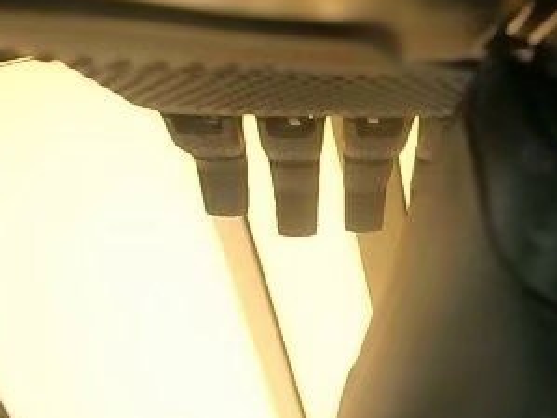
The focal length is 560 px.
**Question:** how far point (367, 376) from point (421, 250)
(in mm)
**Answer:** 17 millimeters

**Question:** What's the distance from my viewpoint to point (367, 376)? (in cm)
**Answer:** 6.3 centimeters

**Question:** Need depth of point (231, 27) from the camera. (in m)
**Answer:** 0.060 meters

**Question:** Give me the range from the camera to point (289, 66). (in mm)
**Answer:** 68 millimeters

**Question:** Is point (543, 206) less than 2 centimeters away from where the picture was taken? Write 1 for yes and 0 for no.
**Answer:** 0

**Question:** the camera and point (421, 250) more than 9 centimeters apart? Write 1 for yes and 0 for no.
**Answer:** 0

